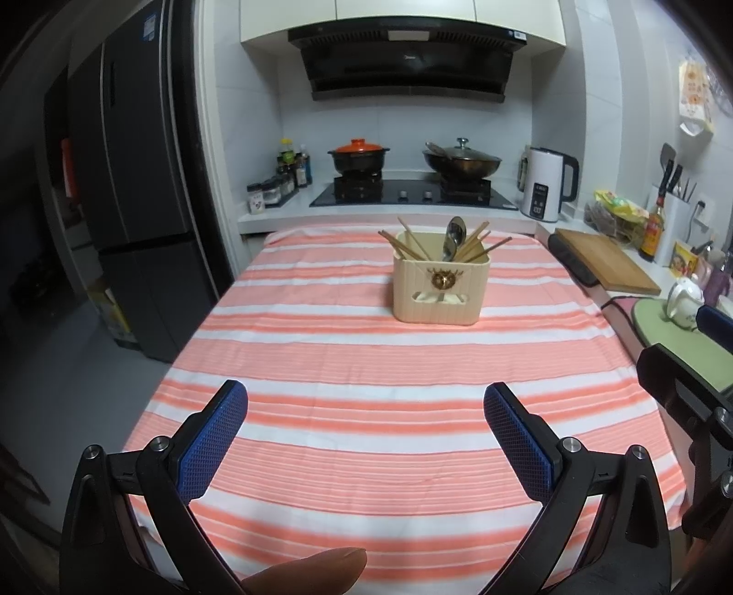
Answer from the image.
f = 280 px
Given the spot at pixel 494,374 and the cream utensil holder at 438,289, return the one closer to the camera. the spot at pixel 494,374
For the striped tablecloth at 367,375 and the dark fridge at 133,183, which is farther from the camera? the dark fridge
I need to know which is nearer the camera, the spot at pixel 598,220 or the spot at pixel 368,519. the spot at pixel 368,519
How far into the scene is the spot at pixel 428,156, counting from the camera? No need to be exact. 975mm
